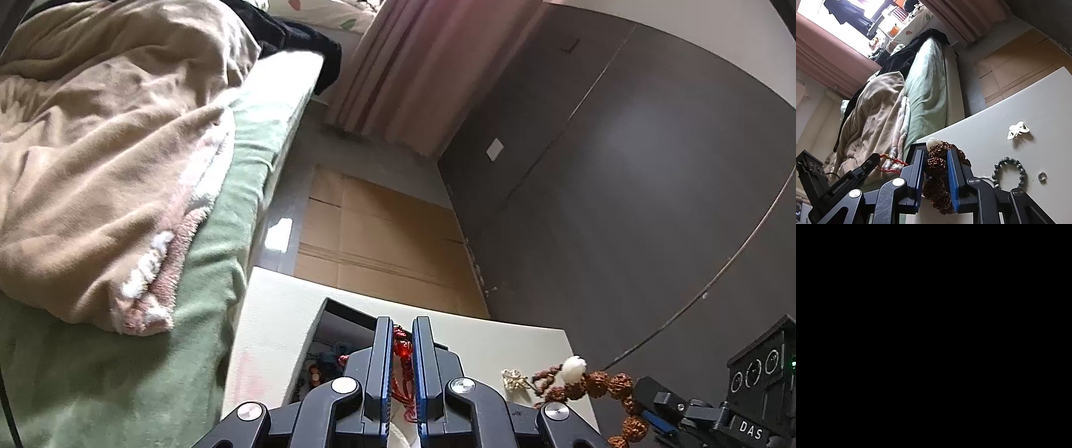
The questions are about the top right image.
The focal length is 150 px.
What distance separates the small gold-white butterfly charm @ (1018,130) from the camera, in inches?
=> 8.7 in.
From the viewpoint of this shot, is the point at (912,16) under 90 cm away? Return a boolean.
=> False
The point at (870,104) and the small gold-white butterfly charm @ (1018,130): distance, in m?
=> 0.669 m.
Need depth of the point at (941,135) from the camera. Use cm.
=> 37.3 cm.
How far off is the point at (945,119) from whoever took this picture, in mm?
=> 676 mm.
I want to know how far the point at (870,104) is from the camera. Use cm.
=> 69.0 cm.
